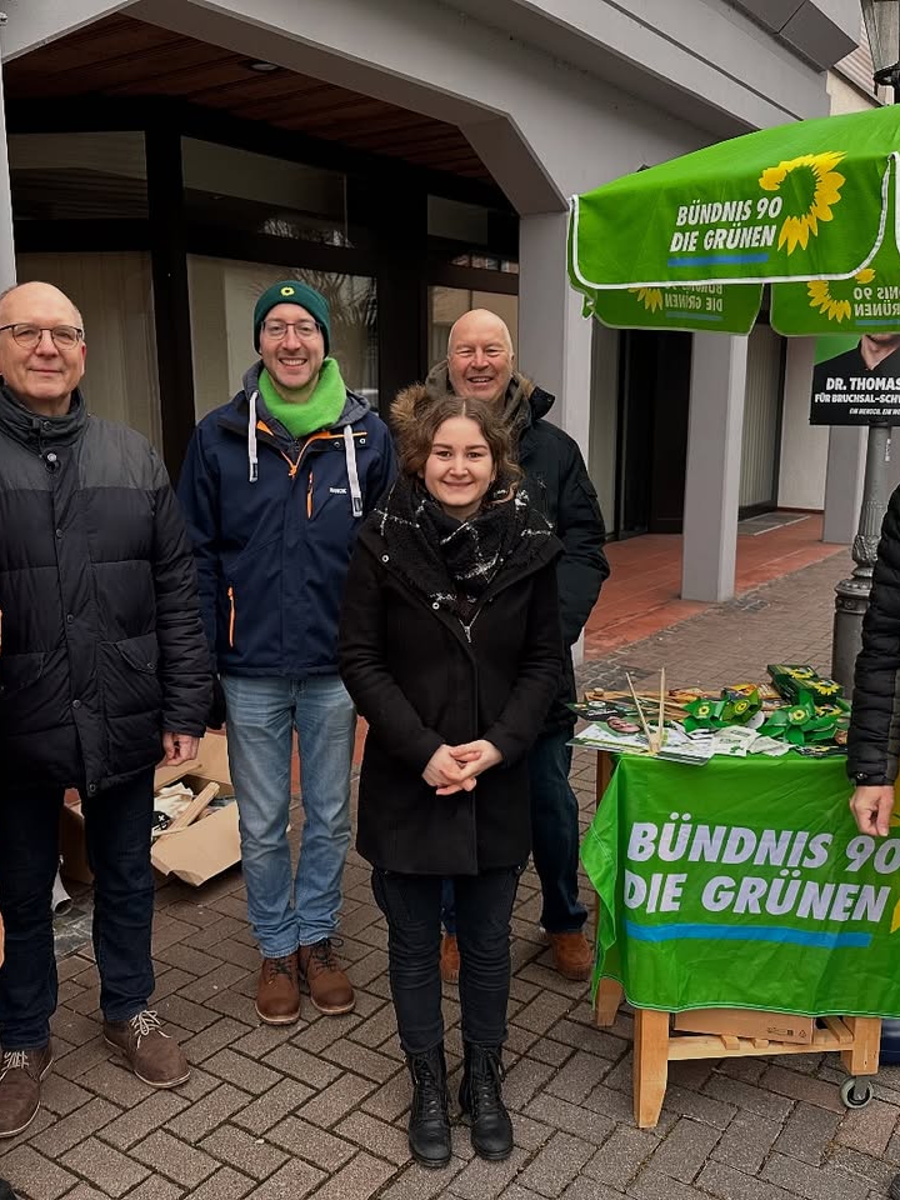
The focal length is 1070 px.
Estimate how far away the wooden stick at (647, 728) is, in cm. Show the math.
Edges: (630, 676), (655, 755)
Real size: about 21.8 cm
Size in pixels = sqrt((655 - 630)^2 + (755 - 676)^2) = 83 px
Distance = focal length * real size / size in pixels = 1070 * 21.8 / 83 = 281.0 cm
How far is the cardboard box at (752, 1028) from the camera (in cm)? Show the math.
Edges: (672, 1019), (814, 1030)
Real size: about 38.3 cm
Size in pixels = sqrt((814 - 672)^2 + (1030 - 1019)^2) = 142 px
Distance = focal length * real size / size in pixels = 1070 * 38.3 / 142 = 288.6 cm
